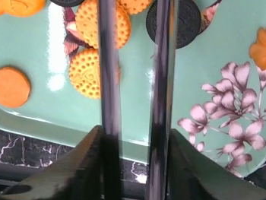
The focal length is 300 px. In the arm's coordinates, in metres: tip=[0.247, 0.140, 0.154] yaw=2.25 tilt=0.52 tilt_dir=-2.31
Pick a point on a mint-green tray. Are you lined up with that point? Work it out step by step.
Mint-green tray: pixel (228, 7)
Where the gripper would land: (150, 63)
Gap right in the image ≈ 0.066 m
Gap up in the image ≈ 0.050 m
Image right, in the arm's axes = (cos(yaw), sin(yaw)) = (cos(2.25), sin(2.25)) = (-0.628, 0.778)
Image up, in the arm's axes = (-sin(yaw), cos(yaw)) = (-0.778, -0.628)
Move = gap right · image right + gap up · image up = 0.066 · (-0.628, 0.778) + 0.050 · (-0.778, -0.628) = (-0.080, 0.020) m
Goal = tip + move = (0.247, 0.140) + (-0.080, 0.020) = (0.167, 0.160) m
Length of the move = √((-0.080)² + 0.020²) = 0.082 m
Lined up (within 0.02 m)? 0.082 ≥ 0.02, so no
